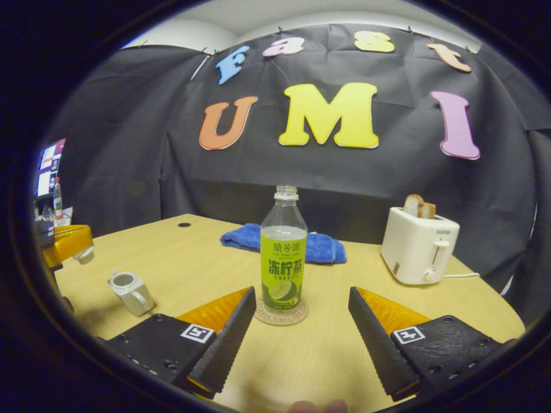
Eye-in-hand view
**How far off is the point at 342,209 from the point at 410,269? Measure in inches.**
about 13.5 inches

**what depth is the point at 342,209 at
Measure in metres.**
about 0.584 metres

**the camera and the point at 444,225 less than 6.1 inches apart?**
no

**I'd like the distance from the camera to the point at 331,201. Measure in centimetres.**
about 59.7 centimetres

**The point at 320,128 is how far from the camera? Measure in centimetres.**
about 58.2 centimetres

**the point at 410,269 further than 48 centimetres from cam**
no

